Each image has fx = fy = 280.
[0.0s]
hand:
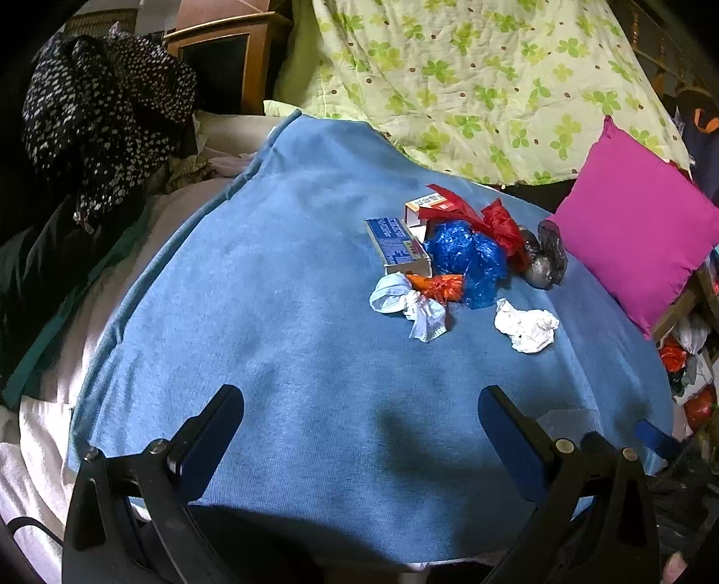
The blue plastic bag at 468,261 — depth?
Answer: ~29.7cm.
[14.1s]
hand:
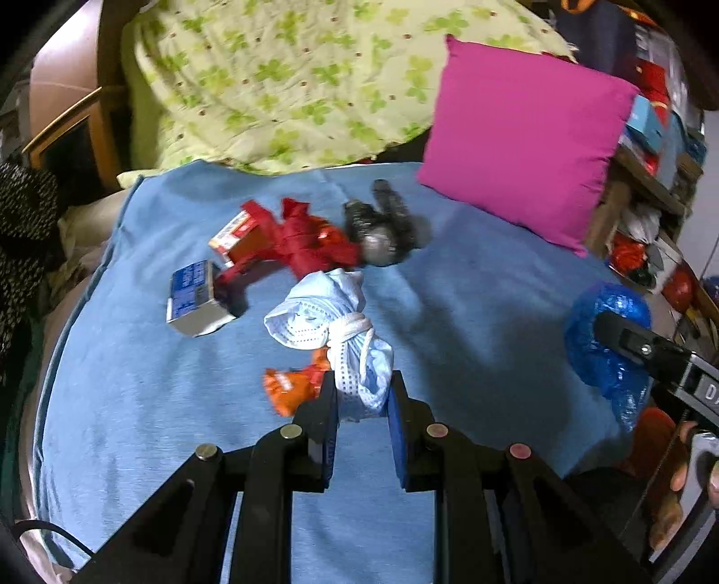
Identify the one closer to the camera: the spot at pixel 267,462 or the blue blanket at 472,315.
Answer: The spot at pixel 267,462.
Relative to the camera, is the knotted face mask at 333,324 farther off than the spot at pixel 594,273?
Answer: No.
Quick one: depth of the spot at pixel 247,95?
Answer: ~64.7cm.
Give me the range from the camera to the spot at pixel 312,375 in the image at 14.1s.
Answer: ~20.3cm.
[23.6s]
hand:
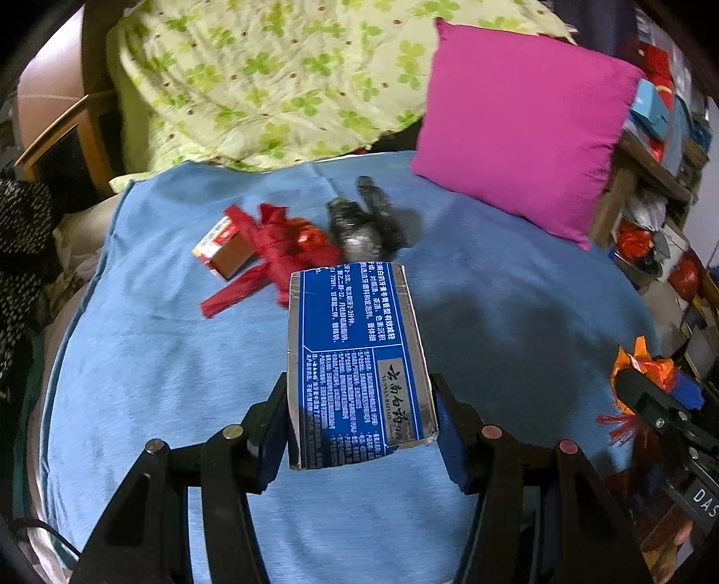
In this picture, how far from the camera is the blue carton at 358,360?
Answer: ~10.8cm.
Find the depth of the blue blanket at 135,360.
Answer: ~23.9cm.
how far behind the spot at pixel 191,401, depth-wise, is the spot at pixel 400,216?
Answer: ~18.1cm.
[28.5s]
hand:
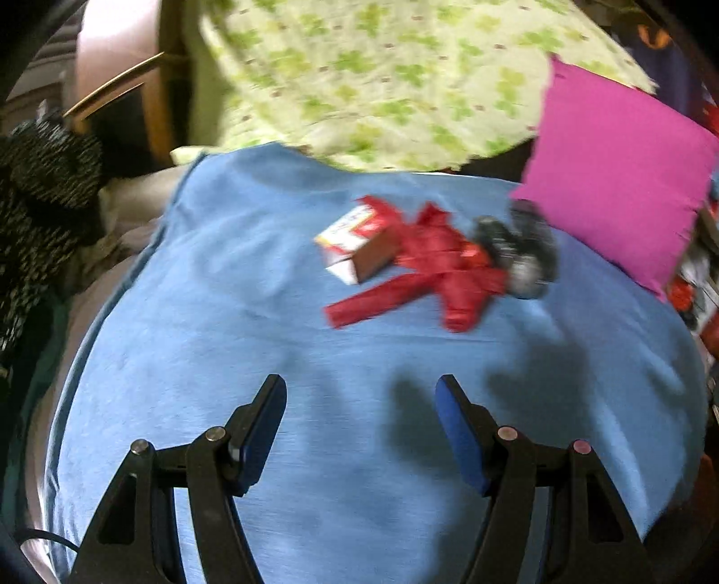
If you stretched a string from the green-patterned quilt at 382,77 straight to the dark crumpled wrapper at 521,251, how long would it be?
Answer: ~78.3cm.
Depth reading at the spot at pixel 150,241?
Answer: ~35.8cm.
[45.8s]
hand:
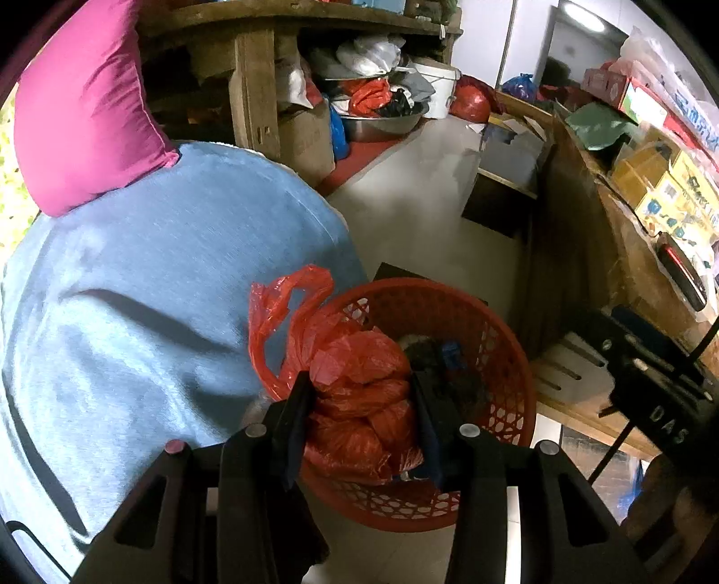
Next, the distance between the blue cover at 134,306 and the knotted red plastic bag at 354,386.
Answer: ~20.6cm.
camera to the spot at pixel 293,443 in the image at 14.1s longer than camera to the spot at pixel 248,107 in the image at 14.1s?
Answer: No.
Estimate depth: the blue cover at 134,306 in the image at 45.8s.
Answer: ~17.7cm.
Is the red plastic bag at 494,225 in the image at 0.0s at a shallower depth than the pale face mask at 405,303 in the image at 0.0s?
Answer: No.
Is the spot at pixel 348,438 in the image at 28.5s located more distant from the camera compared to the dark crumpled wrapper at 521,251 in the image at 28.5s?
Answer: No.
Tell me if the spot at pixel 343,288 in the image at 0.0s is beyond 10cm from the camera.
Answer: Yes.
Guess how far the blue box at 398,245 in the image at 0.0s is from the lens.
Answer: ~31.1cm.
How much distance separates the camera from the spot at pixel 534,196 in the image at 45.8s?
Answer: ~65.6cm.
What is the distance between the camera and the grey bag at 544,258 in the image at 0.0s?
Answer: ~32.5cm.
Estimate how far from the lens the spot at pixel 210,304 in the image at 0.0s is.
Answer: ~24.2cm.
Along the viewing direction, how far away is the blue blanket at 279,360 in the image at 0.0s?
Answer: ~21.9cm.
